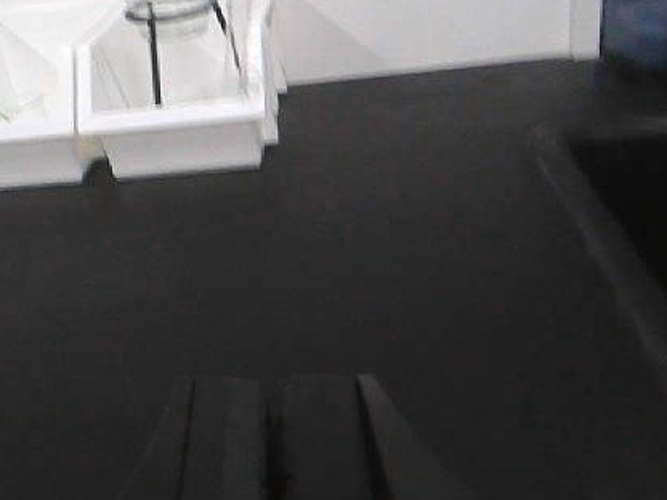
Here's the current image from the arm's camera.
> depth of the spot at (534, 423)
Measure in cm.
approximately 37 cm
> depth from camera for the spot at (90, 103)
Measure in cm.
approximately 62 cm
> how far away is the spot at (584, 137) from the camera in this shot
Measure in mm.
approximately 642 mm
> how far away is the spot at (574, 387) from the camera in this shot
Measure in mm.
approximately 390 mm
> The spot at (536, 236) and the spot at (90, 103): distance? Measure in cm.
approximately 35 cm
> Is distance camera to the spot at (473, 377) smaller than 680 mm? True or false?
true
